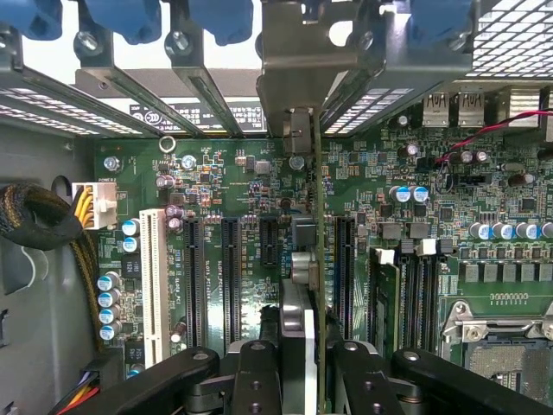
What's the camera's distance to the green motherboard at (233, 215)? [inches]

7.3 in.

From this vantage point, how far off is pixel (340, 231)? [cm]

18.3 cm.

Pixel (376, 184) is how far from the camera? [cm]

18.5 cm.

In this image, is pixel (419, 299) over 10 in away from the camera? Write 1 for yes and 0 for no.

0

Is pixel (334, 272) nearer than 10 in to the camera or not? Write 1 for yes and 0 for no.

1

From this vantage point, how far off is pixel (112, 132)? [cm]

16.4 cm.

